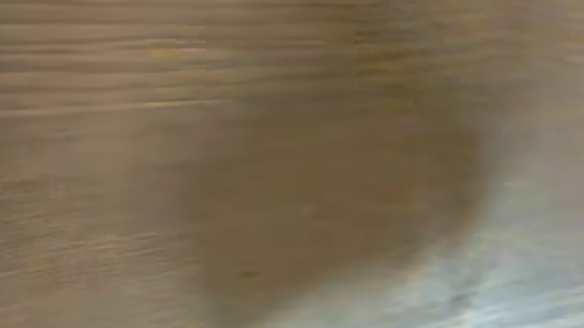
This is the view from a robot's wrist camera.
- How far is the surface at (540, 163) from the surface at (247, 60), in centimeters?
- 18.5cm
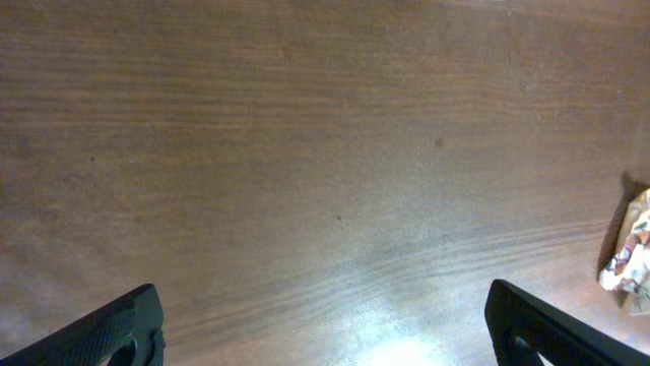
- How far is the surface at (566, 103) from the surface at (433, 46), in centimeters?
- 20.5cm
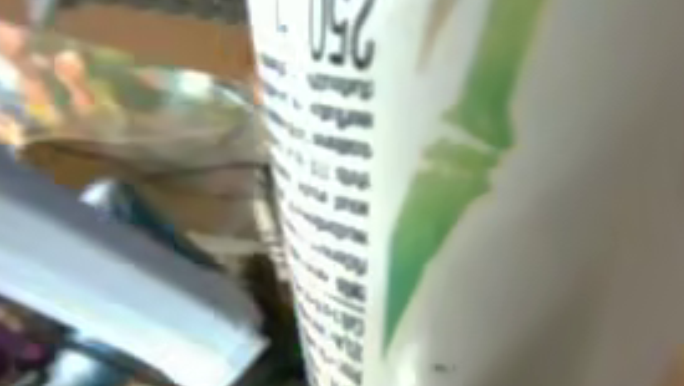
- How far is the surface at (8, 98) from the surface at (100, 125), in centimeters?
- 28.5cm
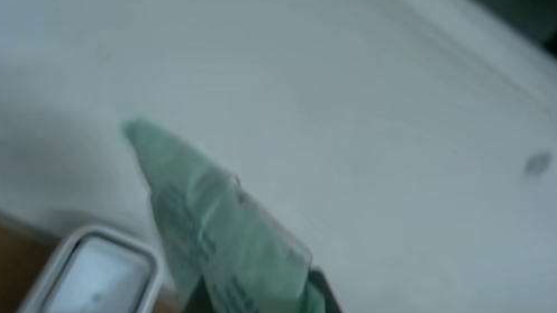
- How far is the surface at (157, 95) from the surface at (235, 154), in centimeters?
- 7.7cm
